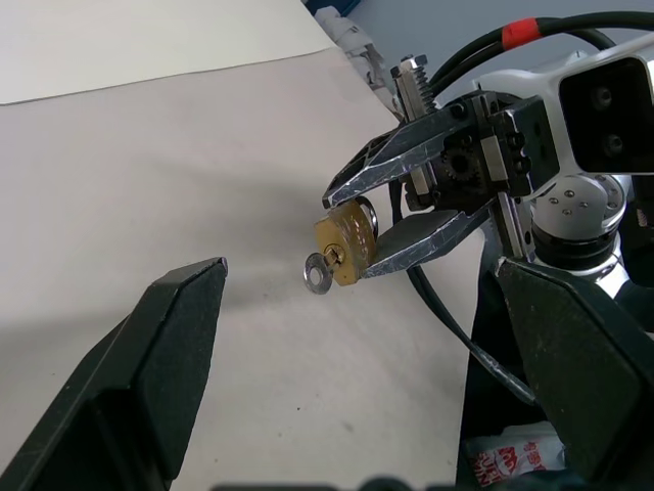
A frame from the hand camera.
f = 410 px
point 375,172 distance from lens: 13.3 cm
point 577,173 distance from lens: 15.5 cm
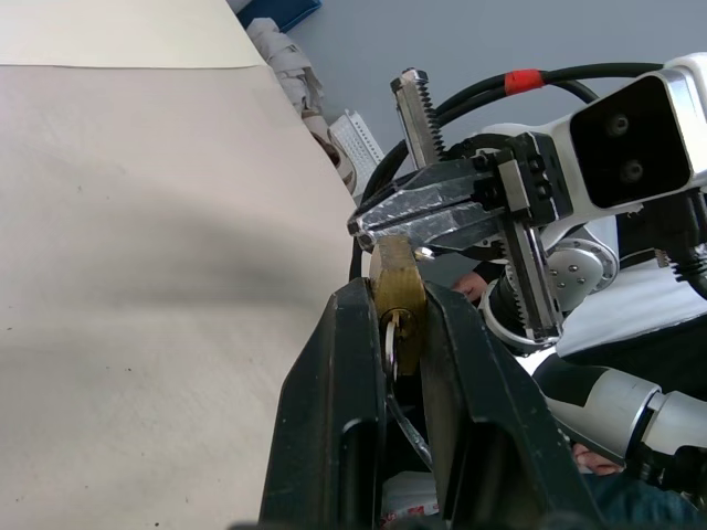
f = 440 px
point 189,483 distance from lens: 21.8 cm
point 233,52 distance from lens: 52.8 cm
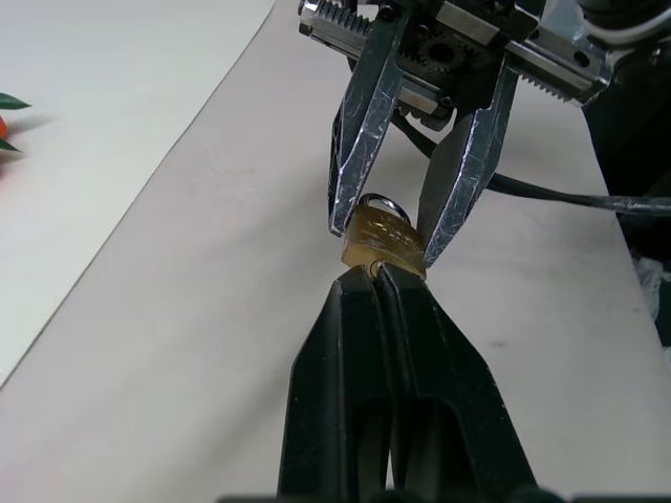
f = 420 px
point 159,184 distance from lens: 32.4 cm
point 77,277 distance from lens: 26.4 cm
